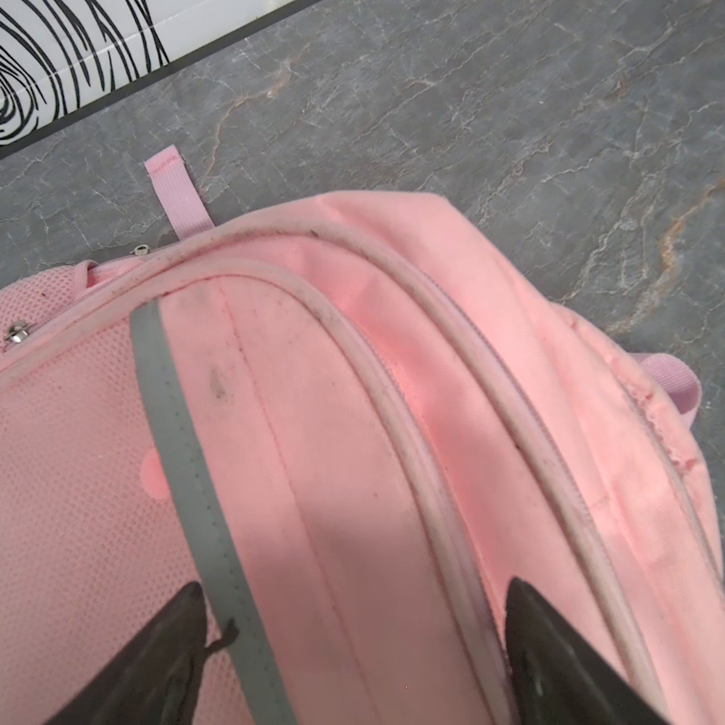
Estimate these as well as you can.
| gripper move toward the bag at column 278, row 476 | left by 2 centimeters, then up by 1 centimeter, then forward by 3 centimeters |
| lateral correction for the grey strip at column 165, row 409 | left |
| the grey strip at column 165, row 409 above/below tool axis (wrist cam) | up by 2 centimeters |
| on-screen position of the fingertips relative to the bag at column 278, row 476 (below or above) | below |
